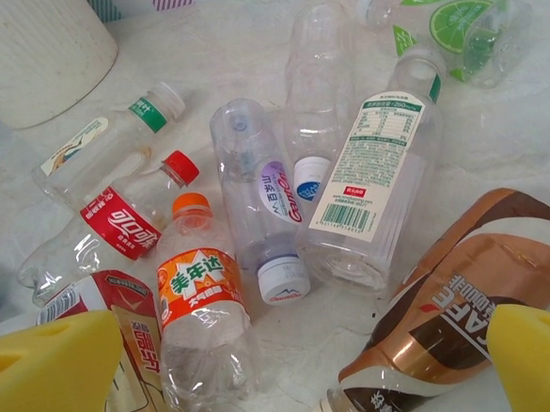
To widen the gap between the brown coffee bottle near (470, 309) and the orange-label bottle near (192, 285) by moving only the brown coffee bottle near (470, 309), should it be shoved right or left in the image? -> right
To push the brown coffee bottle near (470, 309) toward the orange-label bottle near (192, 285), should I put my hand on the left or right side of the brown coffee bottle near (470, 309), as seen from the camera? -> right
